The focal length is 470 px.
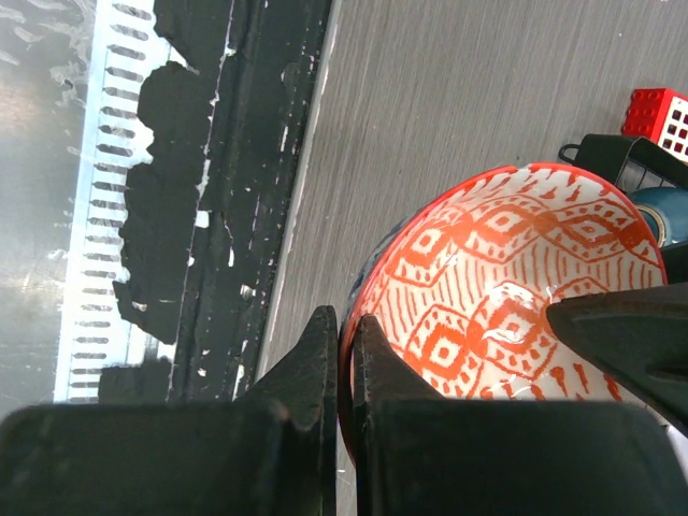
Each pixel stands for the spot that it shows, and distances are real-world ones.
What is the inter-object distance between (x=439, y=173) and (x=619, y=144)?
0.517 feet

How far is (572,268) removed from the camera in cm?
16.9

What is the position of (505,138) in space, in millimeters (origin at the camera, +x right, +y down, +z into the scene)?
(143, -106, 408)

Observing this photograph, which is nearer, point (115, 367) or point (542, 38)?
point (115, 367)

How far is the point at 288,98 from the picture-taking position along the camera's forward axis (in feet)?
1.030

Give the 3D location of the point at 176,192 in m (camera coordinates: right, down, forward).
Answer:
(-0.106, -0.041, 0.298)

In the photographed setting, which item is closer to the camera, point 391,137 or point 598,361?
point 598,361

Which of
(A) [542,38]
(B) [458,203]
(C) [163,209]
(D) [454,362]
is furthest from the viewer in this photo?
(A) [542,38]

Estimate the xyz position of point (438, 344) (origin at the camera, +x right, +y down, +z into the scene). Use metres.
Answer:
(0.037, 0.034, 0.181)

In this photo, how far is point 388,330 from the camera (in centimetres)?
16.8

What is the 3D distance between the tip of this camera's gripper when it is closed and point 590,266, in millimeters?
91

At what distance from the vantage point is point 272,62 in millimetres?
303

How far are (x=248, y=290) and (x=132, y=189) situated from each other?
0.340ft

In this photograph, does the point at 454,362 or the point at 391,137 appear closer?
the point at 454,362

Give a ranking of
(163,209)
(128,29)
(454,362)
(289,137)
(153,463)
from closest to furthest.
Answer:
1. (153,463)
2. (454,362)
3. (128,29)
4. (163,209)
5. (289,137)

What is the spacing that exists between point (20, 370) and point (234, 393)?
0.458 ft

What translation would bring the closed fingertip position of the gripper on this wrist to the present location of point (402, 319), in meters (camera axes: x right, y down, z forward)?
(0.020, 0.003, 0.023)

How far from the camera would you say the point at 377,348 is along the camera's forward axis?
107mm

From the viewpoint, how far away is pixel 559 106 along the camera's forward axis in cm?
42.6

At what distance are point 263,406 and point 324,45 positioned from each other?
1.047ft

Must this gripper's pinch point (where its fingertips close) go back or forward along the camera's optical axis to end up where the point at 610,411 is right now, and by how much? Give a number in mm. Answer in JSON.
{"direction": "back", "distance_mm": 116}

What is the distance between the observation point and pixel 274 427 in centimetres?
3.7

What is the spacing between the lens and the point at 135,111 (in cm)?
27.5

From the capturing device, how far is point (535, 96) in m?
0.409

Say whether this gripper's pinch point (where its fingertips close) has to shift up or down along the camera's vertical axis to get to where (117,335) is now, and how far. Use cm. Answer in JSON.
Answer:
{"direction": "down", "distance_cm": 3.1}

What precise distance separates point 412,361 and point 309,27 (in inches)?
9.29

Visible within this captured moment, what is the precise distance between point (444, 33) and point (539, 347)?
10.56 inches
